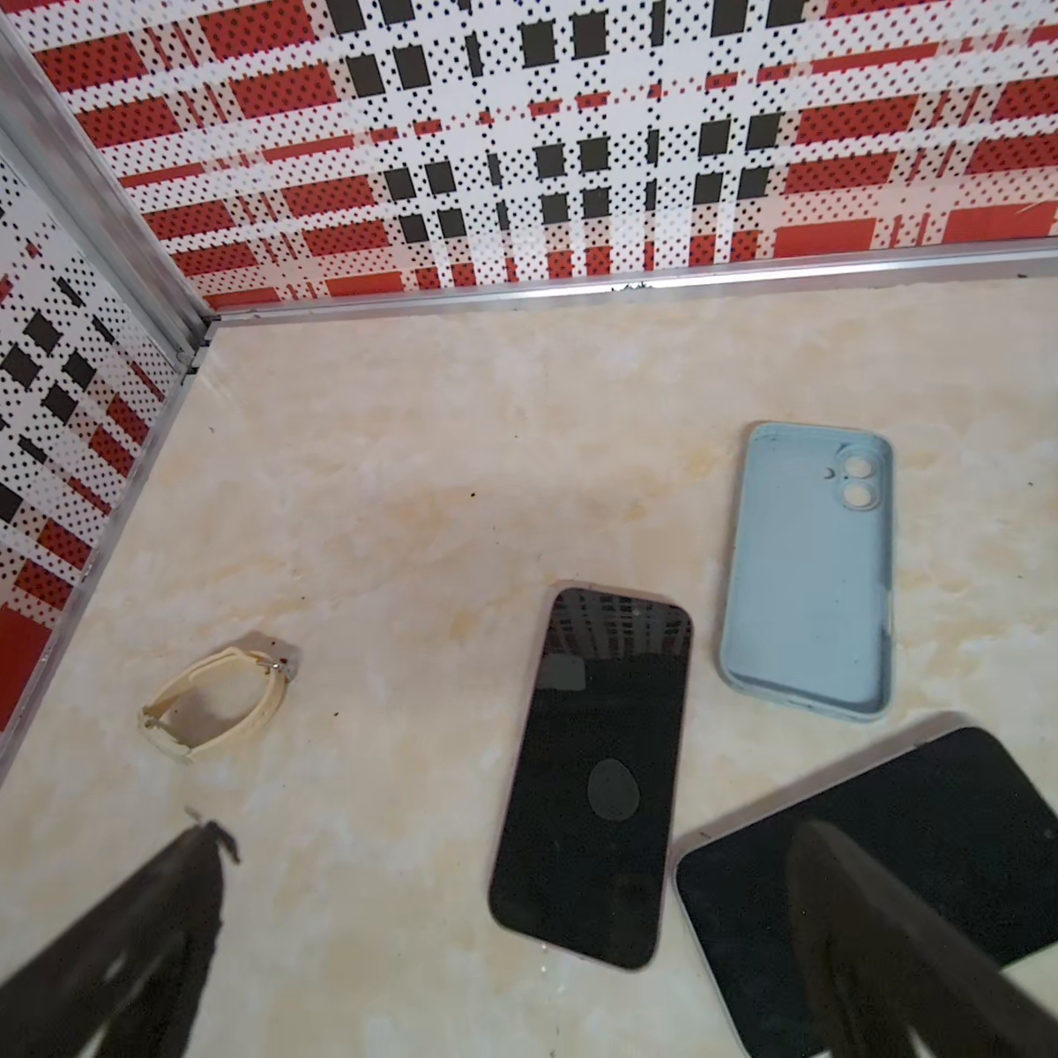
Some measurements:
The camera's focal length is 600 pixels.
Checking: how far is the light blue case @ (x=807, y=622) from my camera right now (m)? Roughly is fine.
approx. 0.29 m

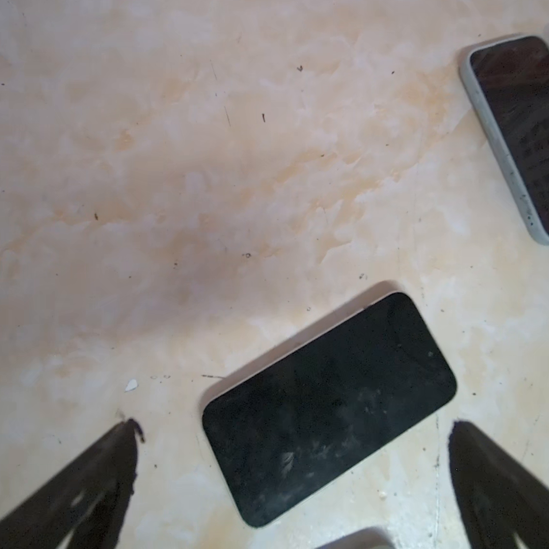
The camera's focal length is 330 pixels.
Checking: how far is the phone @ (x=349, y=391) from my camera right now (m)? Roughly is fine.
approx. 0.20 m

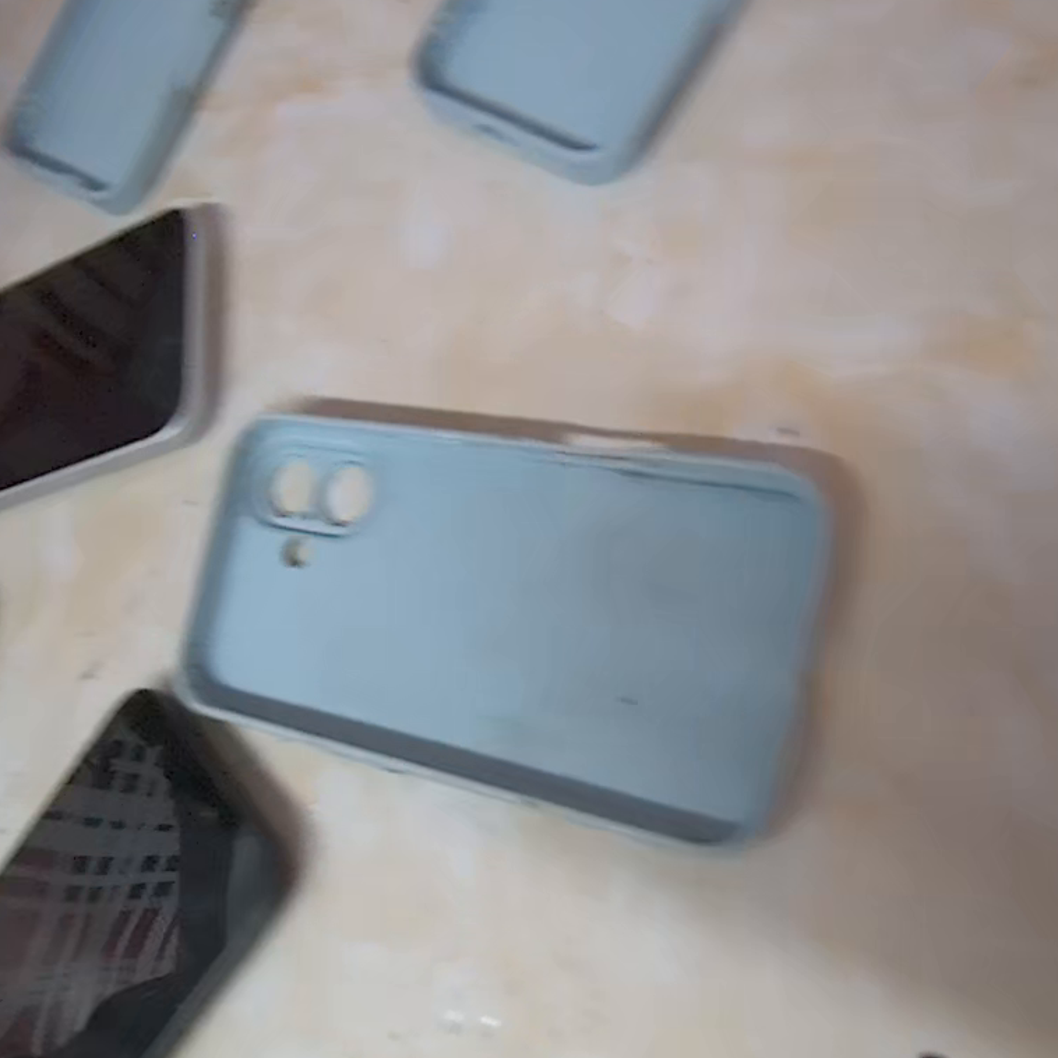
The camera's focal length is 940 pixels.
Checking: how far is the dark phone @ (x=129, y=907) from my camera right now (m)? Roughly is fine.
approx. 0.23 m

